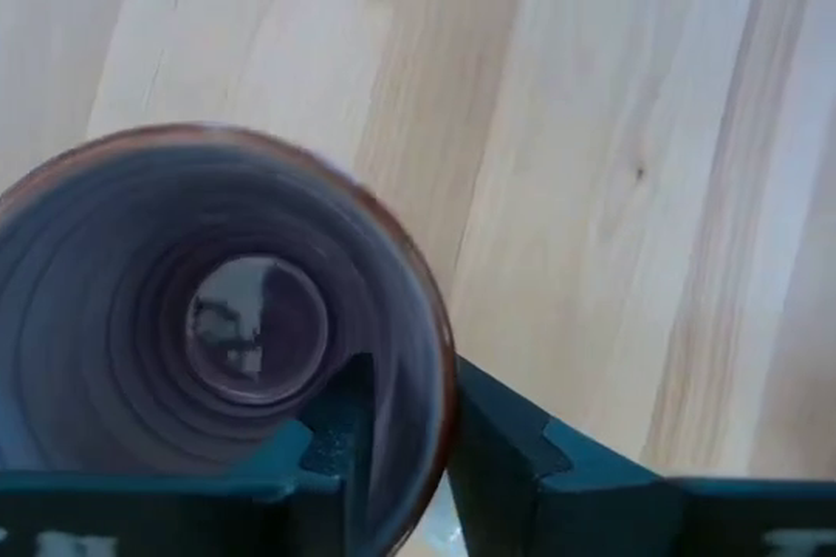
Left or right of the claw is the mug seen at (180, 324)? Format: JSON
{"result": "left"}
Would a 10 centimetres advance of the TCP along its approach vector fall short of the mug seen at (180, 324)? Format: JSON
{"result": false}
